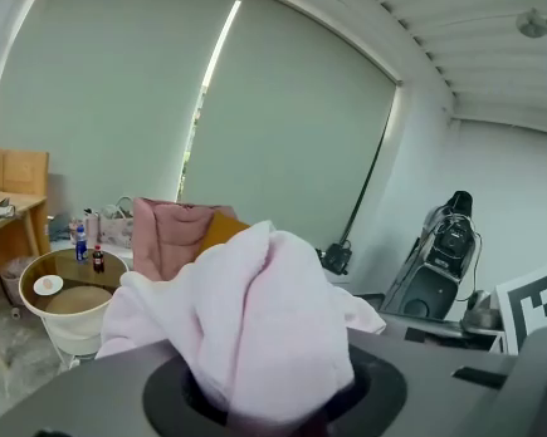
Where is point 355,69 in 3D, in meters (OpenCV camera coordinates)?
(0.773, -1.415, 1.479)

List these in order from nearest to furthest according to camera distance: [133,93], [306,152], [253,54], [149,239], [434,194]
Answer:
[149,239]
[133,93]
[253,54]
[306,152]
[434,194]

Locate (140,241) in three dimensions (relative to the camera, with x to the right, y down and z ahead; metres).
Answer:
(-0.610, 0.100, 0.754)

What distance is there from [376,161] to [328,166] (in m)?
0.67

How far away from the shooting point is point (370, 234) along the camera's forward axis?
1908 millimetres

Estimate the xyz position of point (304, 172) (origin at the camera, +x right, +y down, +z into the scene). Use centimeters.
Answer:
(27.8, -40.8, 165.6)

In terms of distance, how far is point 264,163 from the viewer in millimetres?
1476

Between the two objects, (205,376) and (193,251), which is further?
(193,251)

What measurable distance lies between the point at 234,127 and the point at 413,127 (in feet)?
6.07

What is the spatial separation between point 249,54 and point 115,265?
164.0 centimetres

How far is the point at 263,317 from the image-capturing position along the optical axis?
67 mm

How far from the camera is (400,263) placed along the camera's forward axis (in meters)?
2.35

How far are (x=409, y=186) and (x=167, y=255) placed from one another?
242.0 cm

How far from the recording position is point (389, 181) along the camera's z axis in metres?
1.78

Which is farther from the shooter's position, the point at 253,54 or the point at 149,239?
the point at 253,54

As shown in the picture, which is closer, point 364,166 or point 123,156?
point 123,156

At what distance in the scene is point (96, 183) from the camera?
3.350 feet

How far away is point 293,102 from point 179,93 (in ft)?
2.78

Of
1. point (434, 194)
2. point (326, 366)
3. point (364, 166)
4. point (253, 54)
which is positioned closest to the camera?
point (326, 366)

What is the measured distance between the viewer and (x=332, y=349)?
6.2 cm

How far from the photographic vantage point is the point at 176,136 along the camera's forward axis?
46.06 inches

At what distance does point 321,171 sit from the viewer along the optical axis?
5.662 ft

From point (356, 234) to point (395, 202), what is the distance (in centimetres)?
56.1
